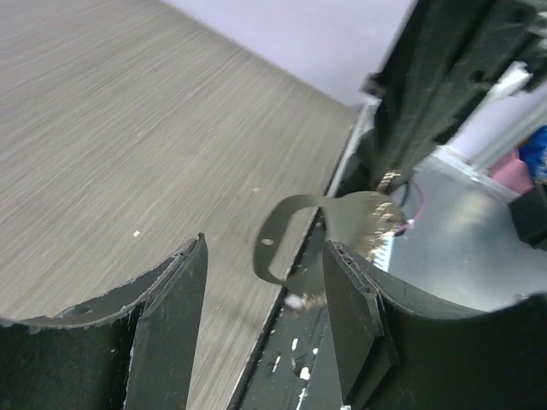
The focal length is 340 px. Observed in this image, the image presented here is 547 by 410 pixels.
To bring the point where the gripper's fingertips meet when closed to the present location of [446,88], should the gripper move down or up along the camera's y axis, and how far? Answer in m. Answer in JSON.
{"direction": "up", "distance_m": 0.086}

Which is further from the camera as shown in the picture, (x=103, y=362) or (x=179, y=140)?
(x=179, y=140)

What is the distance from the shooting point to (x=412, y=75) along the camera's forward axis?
19.4cm

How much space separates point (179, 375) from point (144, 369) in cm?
3.4

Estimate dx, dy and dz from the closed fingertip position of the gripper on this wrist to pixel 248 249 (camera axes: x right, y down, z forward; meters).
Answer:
(-0.031, 0.039, 0.299)

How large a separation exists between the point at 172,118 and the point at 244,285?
300mm

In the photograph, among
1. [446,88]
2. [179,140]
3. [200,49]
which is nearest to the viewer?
[446,88]

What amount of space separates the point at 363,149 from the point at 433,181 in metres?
0.523

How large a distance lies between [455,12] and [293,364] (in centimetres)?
35.7

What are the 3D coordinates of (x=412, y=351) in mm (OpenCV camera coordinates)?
(26, 27, 62)

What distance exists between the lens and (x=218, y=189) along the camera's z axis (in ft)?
1.606

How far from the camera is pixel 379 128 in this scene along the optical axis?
225mm

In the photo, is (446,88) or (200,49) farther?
(200,49)

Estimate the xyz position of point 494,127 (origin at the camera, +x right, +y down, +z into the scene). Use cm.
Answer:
(47.0, -16.9, 70.9)

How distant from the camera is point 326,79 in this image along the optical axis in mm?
763

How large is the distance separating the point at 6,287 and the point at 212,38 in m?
0.608

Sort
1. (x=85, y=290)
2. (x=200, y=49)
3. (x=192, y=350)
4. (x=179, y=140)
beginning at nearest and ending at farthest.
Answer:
1. (x=192, y=350)
2. (x=85, y=290)
3. (x=179, y=140)
4. (x=200, y=49)

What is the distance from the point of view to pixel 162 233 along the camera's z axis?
420 mm

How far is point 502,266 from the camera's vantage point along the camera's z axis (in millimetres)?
601

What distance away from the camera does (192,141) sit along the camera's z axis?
0.528 m

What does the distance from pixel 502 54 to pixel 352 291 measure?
0.169 metres

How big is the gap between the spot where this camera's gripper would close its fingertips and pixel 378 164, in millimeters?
95

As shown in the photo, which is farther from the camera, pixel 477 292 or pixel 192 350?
pixel 477 292

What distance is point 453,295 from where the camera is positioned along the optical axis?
523 millimetres

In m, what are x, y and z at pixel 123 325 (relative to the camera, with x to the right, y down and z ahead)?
(-0.028, 0.022, 0.061)

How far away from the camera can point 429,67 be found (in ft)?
0.623

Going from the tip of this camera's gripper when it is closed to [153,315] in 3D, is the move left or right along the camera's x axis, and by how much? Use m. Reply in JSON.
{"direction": "left", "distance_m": 0.024}
